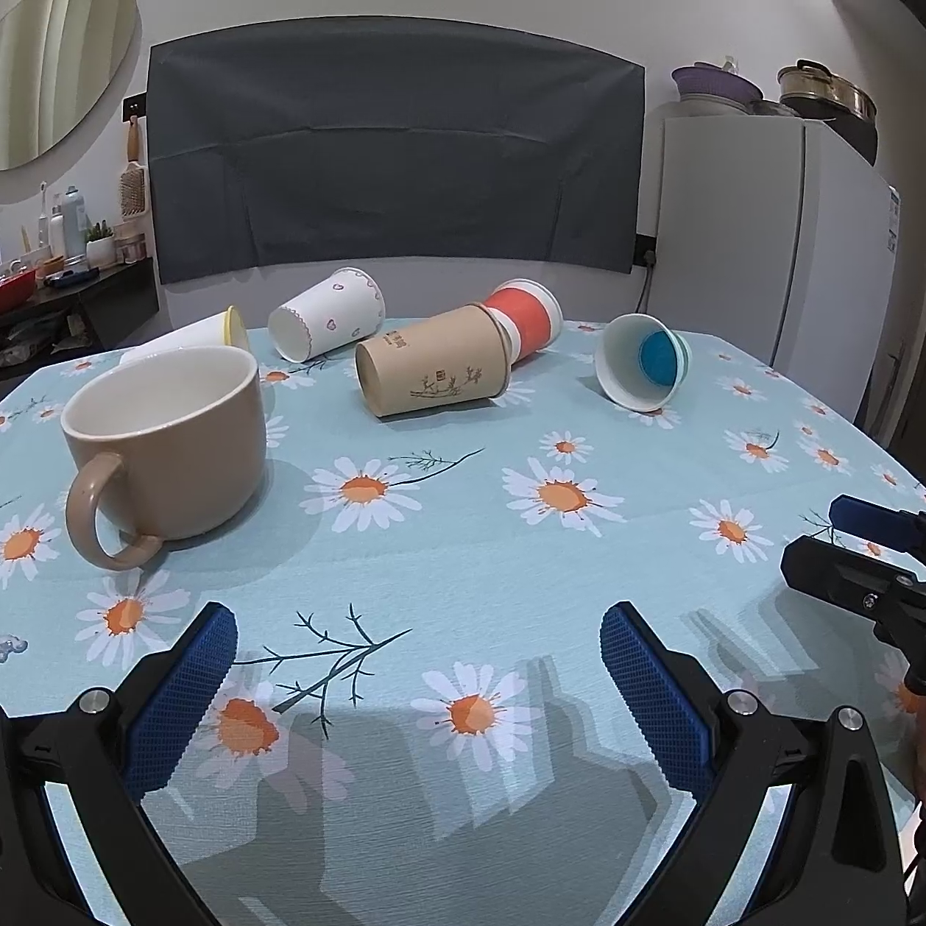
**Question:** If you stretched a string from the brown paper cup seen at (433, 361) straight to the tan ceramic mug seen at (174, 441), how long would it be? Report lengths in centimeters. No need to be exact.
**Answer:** 17 centimeters.

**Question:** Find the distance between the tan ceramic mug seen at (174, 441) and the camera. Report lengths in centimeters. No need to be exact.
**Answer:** 15 centimeters.

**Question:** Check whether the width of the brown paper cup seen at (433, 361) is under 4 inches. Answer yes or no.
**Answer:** Yes.

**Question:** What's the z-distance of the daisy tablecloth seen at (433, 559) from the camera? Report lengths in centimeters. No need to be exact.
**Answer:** 19 centimeters.

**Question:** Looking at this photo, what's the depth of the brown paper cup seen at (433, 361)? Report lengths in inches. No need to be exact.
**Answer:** 11 inches.

